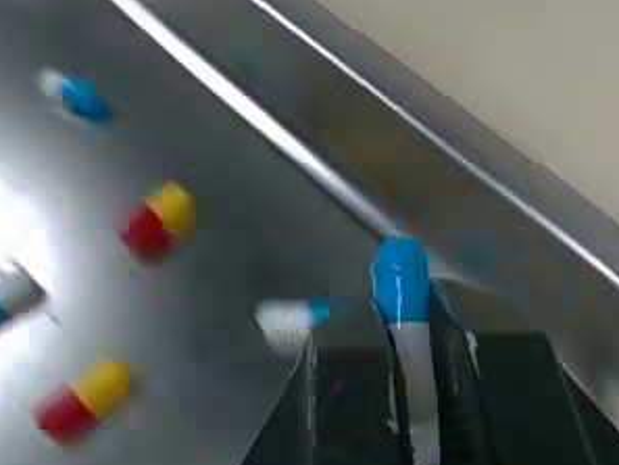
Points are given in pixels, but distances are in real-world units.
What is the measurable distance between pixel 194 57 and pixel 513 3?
94 mm

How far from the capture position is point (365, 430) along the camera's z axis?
0.068m

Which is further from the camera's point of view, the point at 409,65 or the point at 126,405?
the point at 409,65

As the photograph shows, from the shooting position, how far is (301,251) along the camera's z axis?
0.201 metres

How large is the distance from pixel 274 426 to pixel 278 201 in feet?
0.456

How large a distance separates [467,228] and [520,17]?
0.079 metres

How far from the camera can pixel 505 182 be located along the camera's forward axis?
0.586ft

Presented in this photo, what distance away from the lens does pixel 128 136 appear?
229mm

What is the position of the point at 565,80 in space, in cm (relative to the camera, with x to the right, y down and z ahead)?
(6.8, -4.0, 21.6)

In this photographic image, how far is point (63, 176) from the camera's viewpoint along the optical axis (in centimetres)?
22.5

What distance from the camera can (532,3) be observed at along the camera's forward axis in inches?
9.19

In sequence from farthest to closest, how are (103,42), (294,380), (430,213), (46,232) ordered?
(103,42)
(46,232)
(430,213)
(294,380)

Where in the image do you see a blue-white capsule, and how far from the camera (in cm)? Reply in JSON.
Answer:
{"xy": [397, 278], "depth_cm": 9.5}

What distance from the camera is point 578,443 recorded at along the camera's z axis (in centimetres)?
6.6

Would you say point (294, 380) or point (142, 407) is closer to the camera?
point (294, 380)

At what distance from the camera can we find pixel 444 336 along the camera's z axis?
8.5 centimetres

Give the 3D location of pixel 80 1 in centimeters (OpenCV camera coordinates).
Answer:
(-7.3, -7.4, 26.3)

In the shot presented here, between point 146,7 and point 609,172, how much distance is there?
0.480 feet
